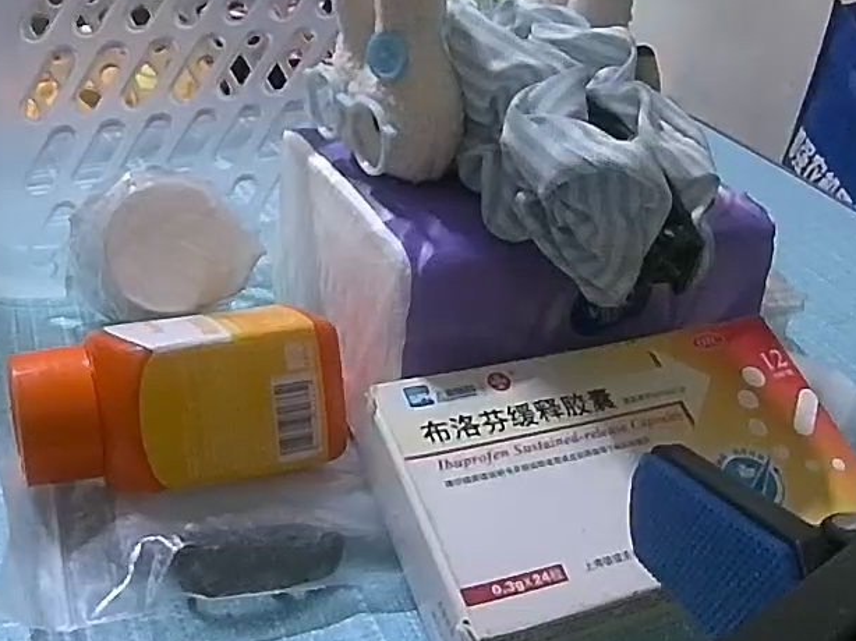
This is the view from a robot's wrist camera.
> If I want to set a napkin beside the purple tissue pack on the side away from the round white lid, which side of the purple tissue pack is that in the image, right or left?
right
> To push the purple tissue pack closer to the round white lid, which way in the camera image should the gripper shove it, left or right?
left
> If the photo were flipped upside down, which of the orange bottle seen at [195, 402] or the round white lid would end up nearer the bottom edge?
the round white lid
